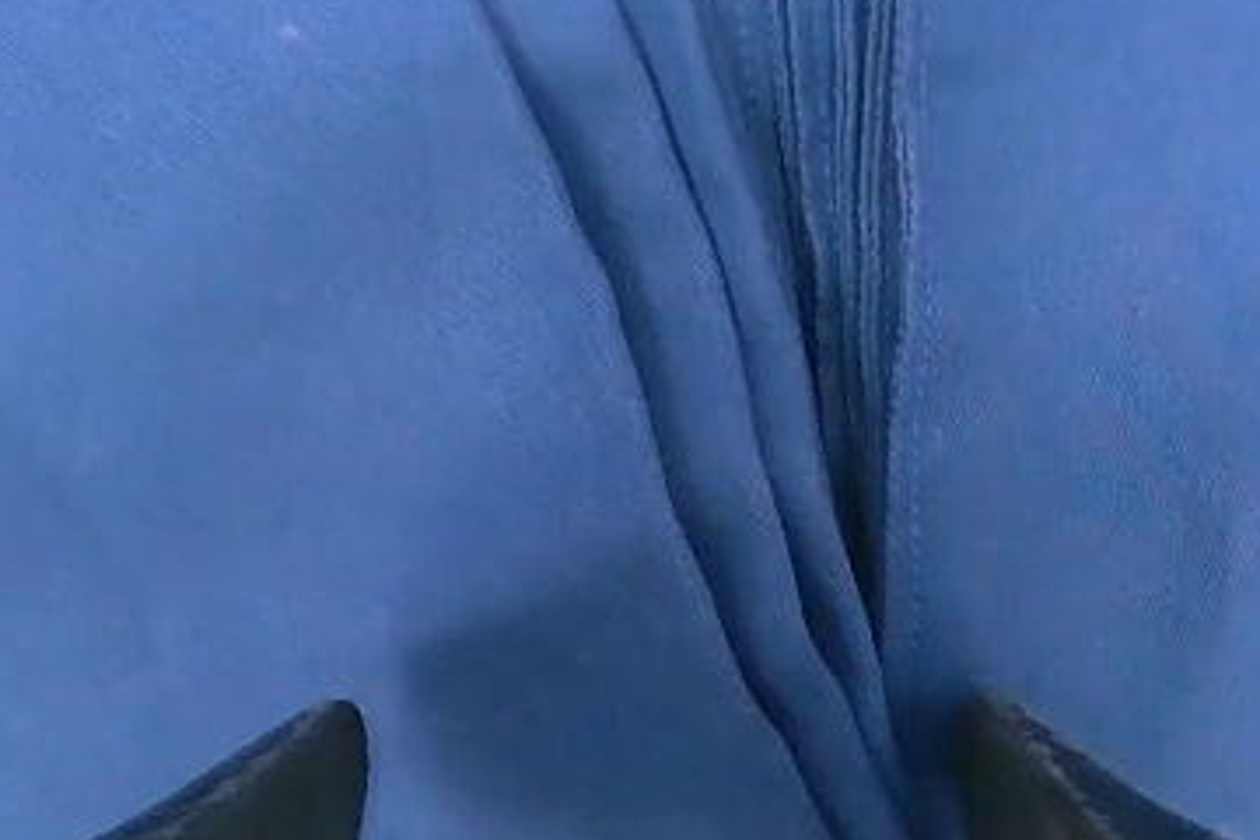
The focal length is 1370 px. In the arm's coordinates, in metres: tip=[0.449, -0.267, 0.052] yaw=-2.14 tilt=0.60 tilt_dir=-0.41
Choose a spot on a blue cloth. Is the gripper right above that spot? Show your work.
Blue cloth: pixel (635, 215)
Spot straight below the gripper: (678, 680)
Gap right in the image ≈ -0.004 m
Gap up in the image ≈ 0.053 m
Image right, in the arm's axes = (cos(yaw), sin(yaw)) = (cos(-2.14), sin(-2.14)) = (-0.539, -0.842)
Image up, in the arm's axes = (-sin(yaw), cos(yaw)) = (0.842, -0.539)
Move = gap right · image right + gap up · image up = -0.004 · (-0.539, -0.842) + 0.053 · (0.842, -0.539) = (0.047, -0.025) m
Target = tip + move = (0.449, -0.267) + (0.047, -0.025) = (0.496, -0.292) m
Length of the move = √(0.047² + (-0.025)²) = 0.053 m
Lined up (within 0.02 m)? 0.053 ≥ 0.02, so no
